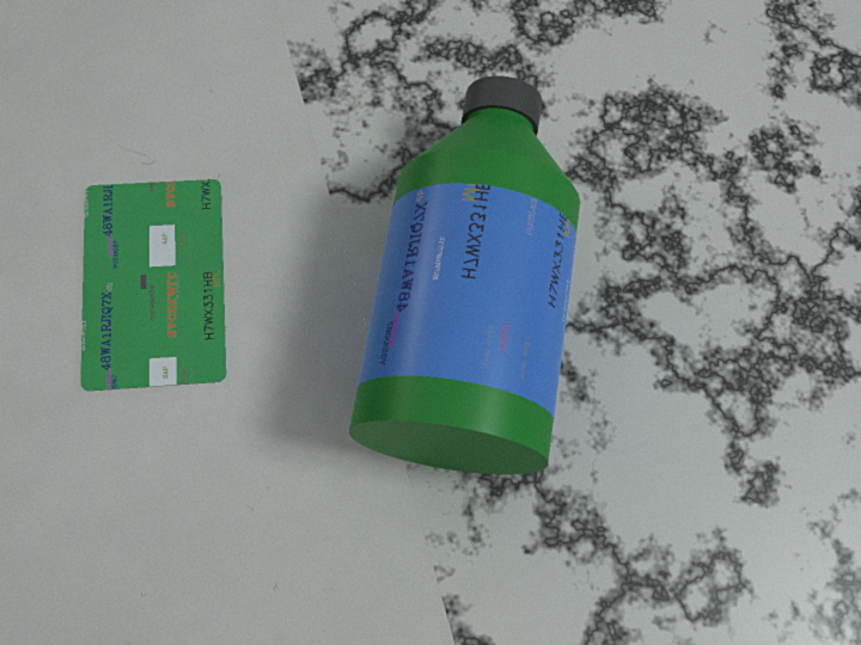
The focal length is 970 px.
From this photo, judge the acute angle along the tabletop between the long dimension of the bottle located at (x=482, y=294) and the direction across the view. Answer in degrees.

81 deg

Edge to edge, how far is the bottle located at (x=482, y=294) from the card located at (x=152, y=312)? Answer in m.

0.058 metres

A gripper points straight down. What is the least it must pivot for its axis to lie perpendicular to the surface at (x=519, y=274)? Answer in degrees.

21 deg

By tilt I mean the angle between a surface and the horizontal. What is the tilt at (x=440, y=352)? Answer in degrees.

16 deg

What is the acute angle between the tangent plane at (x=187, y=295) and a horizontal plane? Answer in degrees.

0 deg

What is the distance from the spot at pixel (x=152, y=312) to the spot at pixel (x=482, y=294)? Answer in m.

0.139 metres

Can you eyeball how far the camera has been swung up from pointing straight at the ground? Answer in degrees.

20 deg

